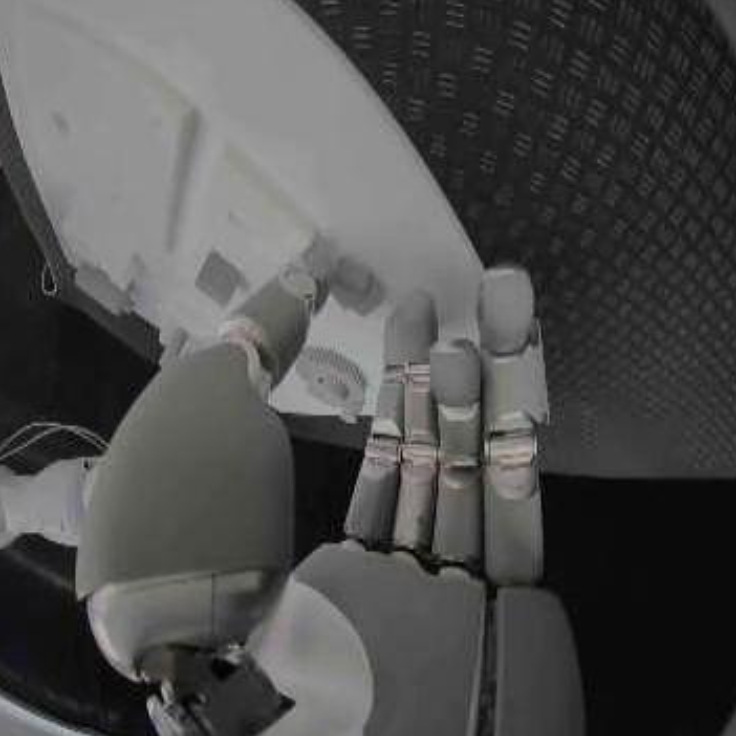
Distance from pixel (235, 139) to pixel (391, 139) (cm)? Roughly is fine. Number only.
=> 6
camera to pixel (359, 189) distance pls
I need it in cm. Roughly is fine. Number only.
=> 10
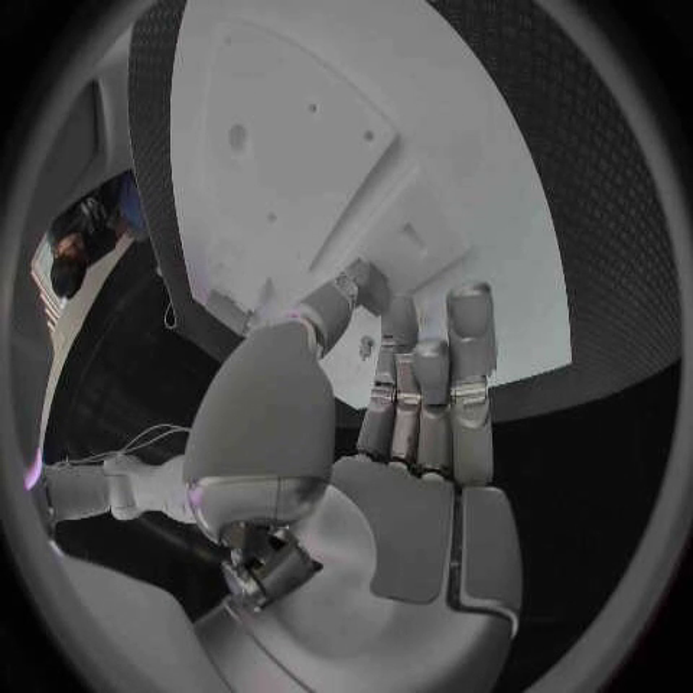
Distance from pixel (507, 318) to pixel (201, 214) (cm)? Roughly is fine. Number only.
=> 28
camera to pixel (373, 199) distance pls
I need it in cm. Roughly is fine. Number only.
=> 10
